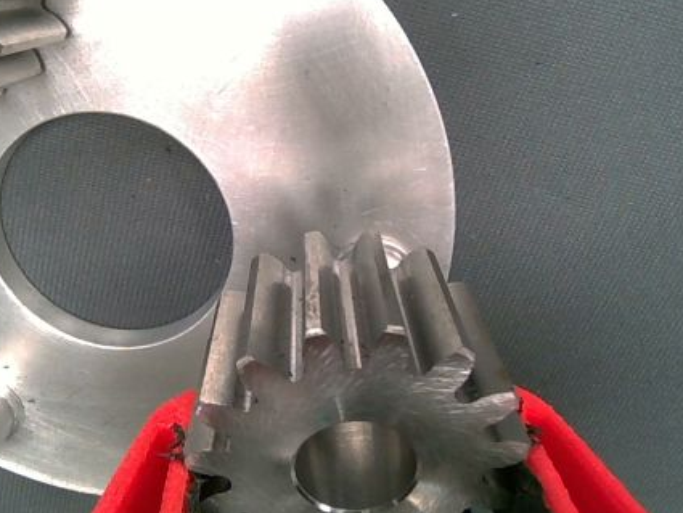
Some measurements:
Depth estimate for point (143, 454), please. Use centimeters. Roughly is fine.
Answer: 7
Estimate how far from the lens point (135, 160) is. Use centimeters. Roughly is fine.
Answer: 12
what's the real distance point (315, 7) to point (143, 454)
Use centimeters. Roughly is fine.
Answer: 7
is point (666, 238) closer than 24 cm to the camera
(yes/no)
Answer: Yes
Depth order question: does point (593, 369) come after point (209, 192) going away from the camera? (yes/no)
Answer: Yes
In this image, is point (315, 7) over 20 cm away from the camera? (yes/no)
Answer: No
